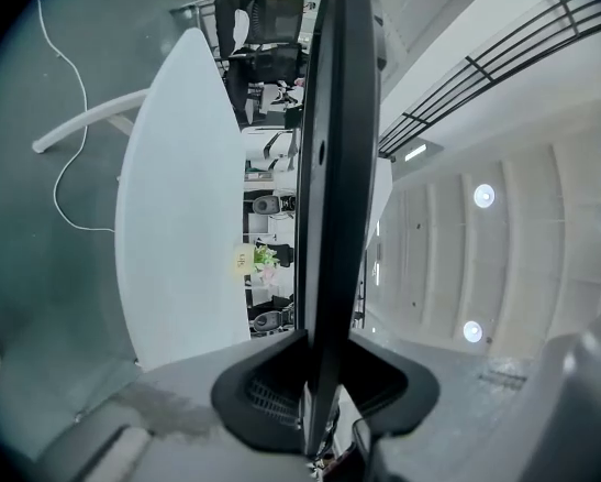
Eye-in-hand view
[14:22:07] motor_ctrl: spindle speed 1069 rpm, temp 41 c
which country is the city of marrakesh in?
morocco
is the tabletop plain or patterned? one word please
plain
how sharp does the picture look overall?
it's a bit soft and hazy, with strong fisheye distortion around the edges.
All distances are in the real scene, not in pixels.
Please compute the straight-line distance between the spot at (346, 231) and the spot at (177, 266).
Around 28.5 centimetres
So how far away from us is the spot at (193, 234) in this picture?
Around 30.0 centimetres
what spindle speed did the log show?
1069 rpm
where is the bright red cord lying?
the cord lying on the floor is white, not red.
